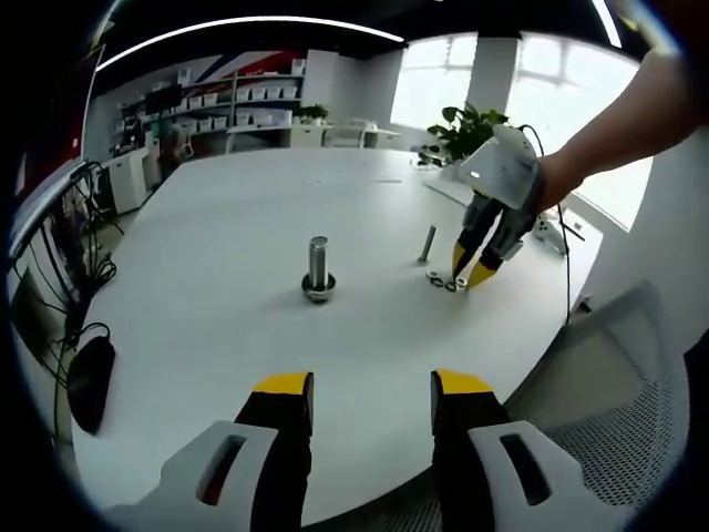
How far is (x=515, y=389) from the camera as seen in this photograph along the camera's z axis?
183mm

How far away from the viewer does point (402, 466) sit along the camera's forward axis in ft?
0.413

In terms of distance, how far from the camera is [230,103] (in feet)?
11.064

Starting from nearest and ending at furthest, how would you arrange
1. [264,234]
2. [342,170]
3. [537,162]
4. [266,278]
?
[537,162]
[266,278]
[264,234]
[342,170]

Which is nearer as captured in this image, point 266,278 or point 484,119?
point 266,278

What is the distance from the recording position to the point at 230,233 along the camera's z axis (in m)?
0.329

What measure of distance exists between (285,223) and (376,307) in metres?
0.224

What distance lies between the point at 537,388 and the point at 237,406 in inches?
11.84

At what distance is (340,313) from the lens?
24.0cm

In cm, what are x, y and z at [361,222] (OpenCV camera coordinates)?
(-1.2, -8.4, 41.1)

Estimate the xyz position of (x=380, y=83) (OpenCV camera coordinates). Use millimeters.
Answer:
(248, -3766, 3664)

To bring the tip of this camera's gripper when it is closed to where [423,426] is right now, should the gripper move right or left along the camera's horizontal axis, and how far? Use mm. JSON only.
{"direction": "right", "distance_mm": 47}

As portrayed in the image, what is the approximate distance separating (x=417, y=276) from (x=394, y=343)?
0.115m

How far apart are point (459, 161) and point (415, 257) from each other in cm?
72.5

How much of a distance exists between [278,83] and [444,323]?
5.618 m

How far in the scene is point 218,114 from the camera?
339.3 centimetres

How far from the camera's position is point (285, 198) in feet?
1.506

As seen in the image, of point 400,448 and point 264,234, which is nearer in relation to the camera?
point 400,448

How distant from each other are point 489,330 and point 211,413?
29.5cm

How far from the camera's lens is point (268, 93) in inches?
143.16

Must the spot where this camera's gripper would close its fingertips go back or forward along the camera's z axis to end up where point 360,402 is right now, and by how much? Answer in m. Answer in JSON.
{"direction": "forward", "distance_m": 0.042}

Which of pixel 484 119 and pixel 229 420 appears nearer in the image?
pixel 229 420

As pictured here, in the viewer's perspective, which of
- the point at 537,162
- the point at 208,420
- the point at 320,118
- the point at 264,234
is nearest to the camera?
the point at 208,420

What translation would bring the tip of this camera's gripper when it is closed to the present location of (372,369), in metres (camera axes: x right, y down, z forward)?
(0.007, 0.037, 0.069)

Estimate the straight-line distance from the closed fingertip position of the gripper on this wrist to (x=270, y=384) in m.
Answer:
0.054

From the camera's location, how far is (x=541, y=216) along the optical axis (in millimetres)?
563

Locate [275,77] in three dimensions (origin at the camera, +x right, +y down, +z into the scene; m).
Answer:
(-1.992, -4.121, 3.462)
